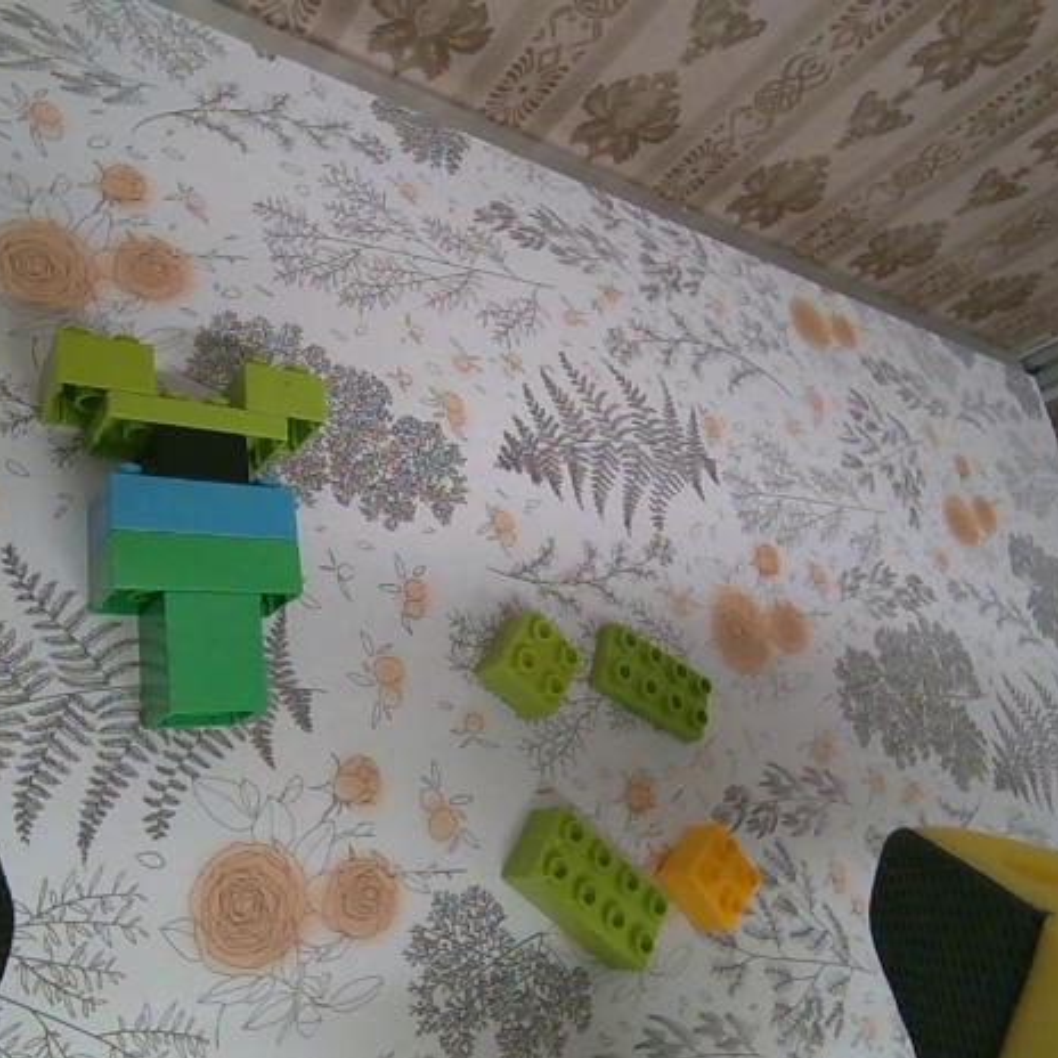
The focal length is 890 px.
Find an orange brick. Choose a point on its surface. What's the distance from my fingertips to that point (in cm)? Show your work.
Where the fingertips would meet: pixel (437, 873), depth ≈ 9.4 cm
Orange brick: pixel (705, 876), depth ≈ 36.8 cm
Forward = object depth - fingertip depth = 36.8 - 9.4 = 27.4 cm
Right of the fingertips ≈ 11.7 cm
Down from the fingertips ≈ 10.2 cm
Straight-line distance = √(forward² + right² + down²) = √(27.4² + 11.7² + 10.2²) = 31.5 cm
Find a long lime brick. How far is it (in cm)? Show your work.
Location: (584, 885)
Opposite edges: (520, 830), (655, 945)
Apparent span = √((655 - 520)² + (945 - 830)²) = 177 px
True span ≈ 6.8 cm
Depth = focal length · true span / apparent span = 890 · 6.8 / 177 = 34.2 cm
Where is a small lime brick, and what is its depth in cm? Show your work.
Location: (530, 662)
Opposite edges: (495, 636), (564, 692)
Apparent span = √((564 - 495)² + (692 - 636)²) = 89 px
True span ≈ 3.6 cm
Depth = focal length · true span / apparent span = 890 · 3.6 / 89 = 36.0 cm
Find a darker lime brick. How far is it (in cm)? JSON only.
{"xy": [648, 680], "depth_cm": 39.7}
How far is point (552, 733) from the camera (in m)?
0.38
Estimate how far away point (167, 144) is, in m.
0.37
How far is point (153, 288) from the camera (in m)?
0.35
